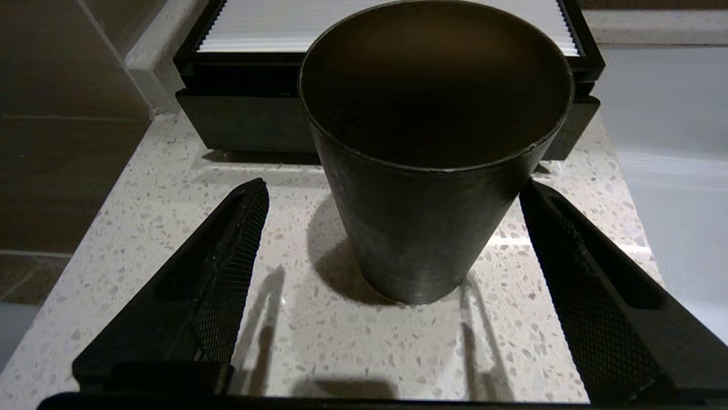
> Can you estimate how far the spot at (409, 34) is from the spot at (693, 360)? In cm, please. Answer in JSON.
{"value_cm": 11.5}
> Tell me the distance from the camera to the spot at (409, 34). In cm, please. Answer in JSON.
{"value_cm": 12.6}
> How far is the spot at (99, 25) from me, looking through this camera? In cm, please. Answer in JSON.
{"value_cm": 21.1}
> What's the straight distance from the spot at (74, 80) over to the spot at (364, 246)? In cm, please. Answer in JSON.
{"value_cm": 24.2}
